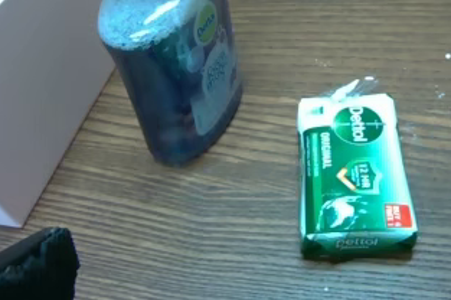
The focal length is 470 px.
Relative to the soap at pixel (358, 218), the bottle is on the left in the image.
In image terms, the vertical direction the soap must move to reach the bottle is up.
